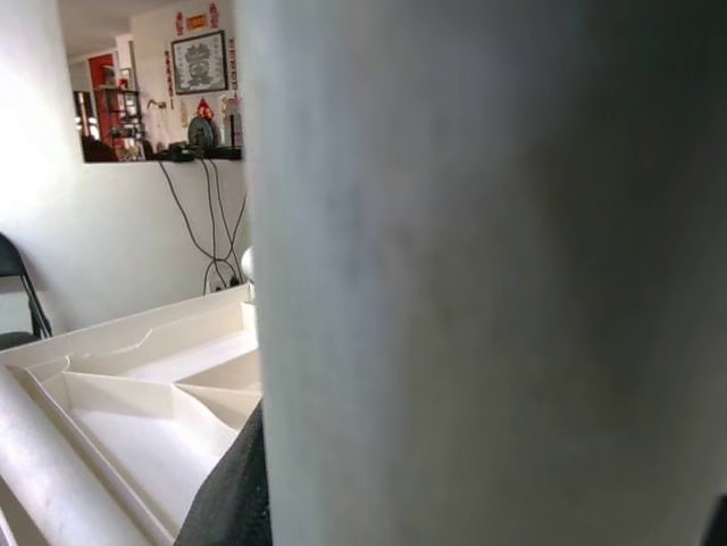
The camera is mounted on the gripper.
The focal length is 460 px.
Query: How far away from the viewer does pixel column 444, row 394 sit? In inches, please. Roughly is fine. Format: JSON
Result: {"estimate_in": 3}
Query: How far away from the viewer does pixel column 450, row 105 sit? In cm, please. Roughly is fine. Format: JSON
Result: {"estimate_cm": 7}
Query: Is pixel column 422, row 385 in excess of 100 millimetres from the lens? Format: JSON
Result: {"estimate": false}
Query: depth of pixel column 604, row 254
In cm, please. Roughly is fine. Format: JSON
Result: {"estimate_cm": 7}
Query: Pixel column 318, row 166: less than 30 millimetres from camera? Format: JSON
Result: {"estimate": false}
